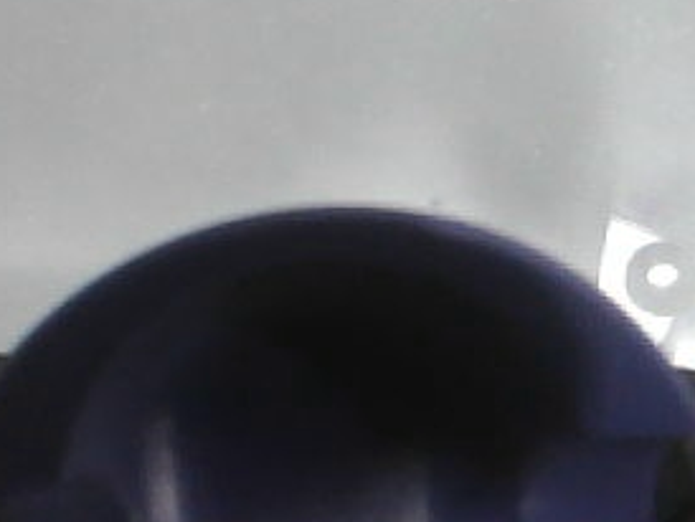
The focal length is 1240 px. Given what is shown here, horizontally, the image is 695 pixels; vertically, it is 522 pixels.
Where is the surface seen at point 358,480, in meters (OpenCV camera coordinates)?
(0.001, 0.019, 0.110)

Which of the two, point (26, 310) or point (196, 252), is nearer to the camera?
point (196, 252)

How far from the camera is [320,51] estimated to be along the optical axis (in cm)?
13.9

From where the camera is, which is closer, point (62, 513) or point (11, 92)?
point (62, 513)

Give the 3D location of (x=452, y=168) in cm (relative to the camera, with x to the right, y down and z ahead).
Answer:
(1.2, -1.1, 14.7)

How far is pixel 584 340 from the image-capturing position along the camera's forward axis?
0.094 m

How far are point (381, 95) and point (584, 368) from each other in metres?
0.056

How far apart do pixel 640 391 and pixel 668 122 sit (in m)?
0.058

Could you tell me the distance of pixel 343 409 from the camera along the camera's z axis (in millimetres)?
107

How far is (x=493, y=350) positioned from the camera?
0.101m

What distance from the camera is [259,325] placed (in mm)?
102

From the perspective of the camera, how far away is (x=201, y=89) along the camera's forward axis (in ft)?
0.460

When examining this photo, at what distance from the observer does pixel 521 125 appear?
14.5 cm

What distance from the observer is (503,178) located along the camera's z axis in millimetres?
148

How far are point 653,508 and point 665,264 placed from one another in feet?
0.192

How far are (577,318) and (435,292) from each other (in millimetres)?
12

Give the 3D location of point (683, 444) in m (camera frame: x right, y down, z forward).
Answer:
(0.027, 0.014, 0.100)

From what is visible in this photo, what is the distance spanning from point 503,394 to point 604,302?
1.5 cm

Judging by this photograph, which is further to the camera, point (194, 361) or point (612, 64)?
point (612, 64)

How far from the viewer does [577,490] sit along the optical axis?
10.1 centimetres

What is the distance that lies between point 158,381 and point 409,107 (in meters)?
0.056
